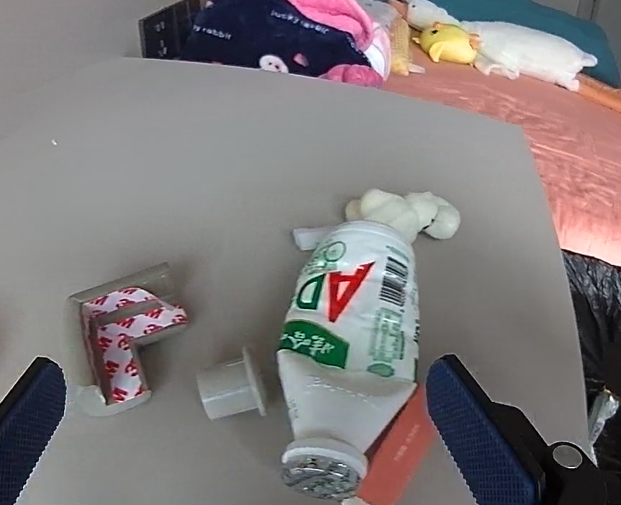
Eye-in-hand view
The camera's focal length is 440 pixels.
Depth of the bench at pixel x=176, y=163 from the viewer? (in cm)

32.6 cm

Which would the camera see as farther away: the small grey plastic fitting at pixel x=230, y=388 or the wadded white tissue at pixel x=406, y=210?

The wadded white tissue

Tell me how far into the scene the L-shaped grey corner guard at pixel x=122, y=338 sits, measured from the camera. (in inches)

7.8 in

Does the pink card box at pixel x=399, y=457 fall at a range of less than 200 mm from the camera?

Yep

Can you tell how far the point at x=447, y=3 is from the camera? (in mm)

1555 mm

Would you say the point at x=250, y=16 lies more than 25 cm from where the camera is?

Yep

